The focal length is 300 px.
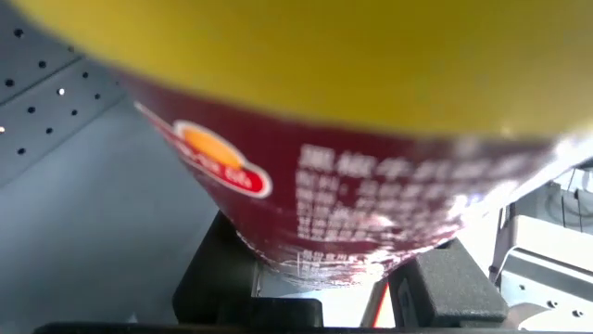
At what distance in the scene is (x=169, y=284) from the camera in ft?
0.690

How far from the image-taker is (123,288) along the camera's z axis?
0.205 metres

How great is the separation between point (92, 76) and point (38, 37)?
0.049 m

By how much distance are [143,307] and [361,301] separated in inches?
5.98

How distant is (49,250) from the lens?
21.1 centimetres

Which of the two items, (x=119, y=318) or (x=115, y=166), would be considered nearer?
(x=119, y=318)

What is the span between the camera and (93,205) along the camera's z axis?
233 mm

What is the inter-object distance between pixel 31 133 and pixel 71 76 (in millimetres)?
53

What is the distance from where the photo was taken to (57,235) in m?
0.217

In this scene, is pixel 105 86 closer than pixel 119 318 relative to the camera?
No

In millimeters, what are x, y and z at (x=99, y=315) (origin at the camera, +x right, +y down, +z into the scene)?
(-126, 94, 194)

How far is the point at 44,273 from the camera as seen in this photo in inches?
7.98

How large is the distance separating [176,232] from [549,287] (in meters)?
0.434

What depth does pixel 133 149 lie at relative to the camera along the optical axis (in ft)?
0.871

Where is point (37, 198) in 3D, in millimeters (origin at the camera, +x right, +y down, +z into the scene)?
(-197, 22, 230)

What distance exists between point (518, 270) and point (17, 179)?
1.743 feet

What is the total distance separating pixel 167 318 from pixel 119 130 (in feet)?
0.562

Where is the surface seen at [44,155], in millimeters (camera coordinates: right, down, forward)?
(-207, -12, 248)

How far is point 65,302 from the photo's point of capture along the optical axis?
0.195 metres

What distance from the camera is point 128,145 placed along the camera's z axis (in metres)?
0.267
